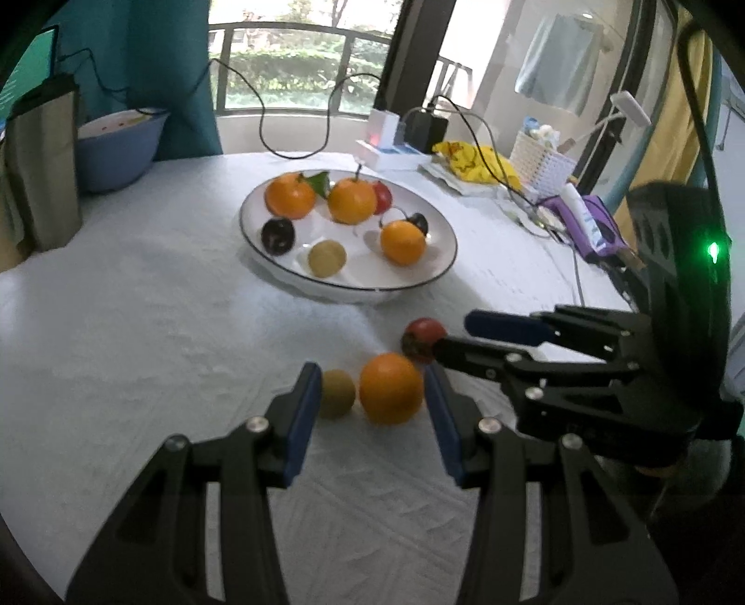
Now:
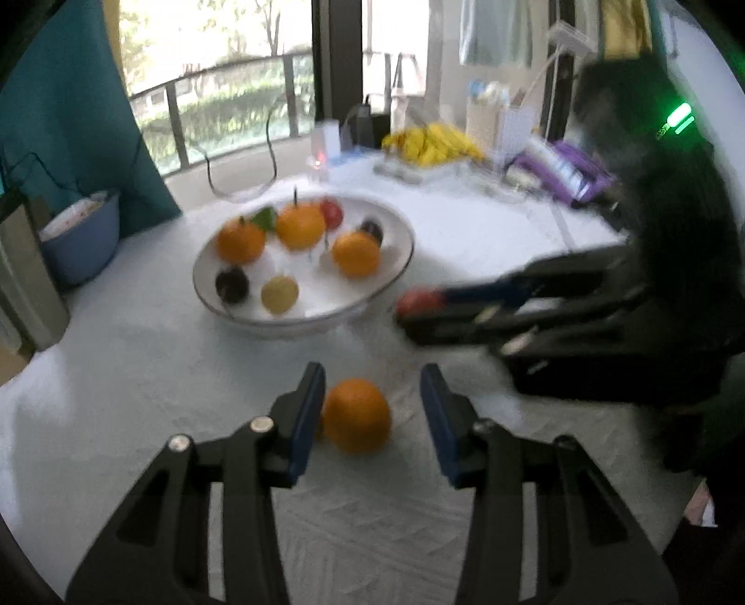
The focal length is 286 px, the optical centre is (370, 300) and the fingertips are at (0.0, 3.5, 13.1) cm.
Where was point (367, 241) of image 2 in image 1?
[416, 234]
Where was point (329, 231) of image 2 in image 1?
[377, 213]
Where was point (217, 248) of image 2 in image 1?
[267, 196]
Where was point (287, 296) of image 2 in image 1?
[334, 262]
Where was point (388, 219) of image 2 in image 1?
[435, 219]
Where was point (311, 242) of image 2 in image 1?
[361, 218]
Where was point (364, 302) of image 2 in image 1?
[404, 288]
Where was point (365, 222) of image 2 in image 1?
[416, 216]
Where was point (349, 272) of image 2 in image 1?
[393, 257]
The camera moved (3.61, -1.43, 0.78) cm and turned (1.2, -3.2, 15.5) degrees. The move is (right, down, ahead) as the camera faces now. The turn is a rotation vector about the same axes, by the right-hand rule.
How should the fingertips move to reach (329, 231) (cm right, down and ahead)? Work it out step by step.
Same point in image 1: (377, 213)
Lens distortion: small
Without the rotation = (377, 213) rotated by (-1.2, 3.2, -15.5) degrees = (370, 219)
Disparity in x = 370 − 329 = 41 px
Pixels from centre = 370 − 370 = 0 px
Depth = (focal length × move right − pixels from centre × move ahead) / disparity = (286 × 3.61 − 0 × 0.78) / 41 = (1032.46 − 0) / 41 = 1032.46 / 41 = 25.2 cm
Right of the camera ≈ -3.7 cm
Down from the camera ≈ -6.2 cm
Offset = (right, down, depth) − fingertips = (-3.7, -6.2, 25.2) − (0.0, 3.5, 13.1) = (-3.7, -9.7, 12.1) cm
Is that point where the fingertips would close? no
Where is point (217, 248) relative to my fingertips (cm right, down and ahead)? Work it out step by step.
Same point in image 1: (267, 196)
Lens distortion: too large to triangulate
Depth by eye ≈ 21.8 cm
Right of the camera ≈ -13.2 cm
Down from the camera ≈ -4.5 cm
Offset = (right, down, depth) − fingertips = (-13.2, -4.5, 21.8) − (0.0, 3.5, 13.1) = (-13.2, -8.0, 8.7) cm
Is that point where the fingertips would close? no
